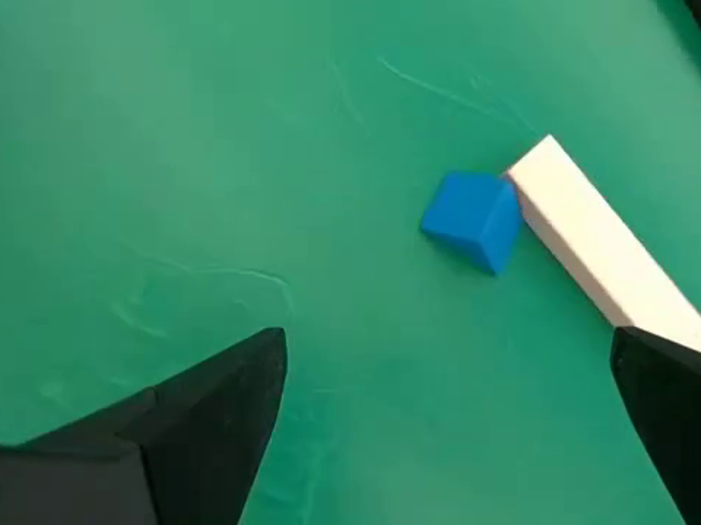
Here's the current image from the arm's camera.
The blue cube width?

1.4 inches

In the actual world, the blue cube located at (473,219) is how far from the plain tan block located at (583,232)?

1.9 inches

